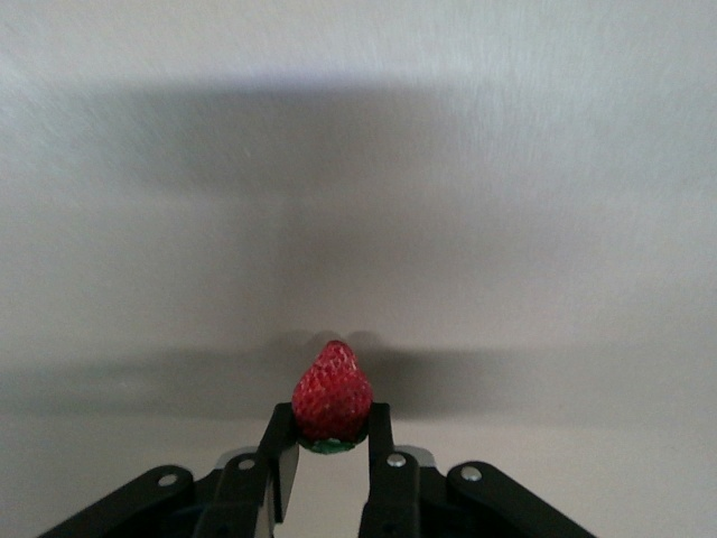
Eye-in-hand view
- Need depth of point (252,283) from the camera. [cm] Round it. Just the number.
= 16
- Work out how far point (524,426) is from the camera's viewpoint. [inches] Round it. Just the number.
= 7
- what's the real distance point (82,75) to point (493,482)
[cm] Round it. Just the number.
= 17
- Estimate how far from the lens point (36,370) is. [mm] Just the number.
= 178
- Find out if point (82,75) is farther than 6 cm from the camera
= yes
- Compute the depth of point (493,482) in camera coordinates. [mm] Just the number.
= 106
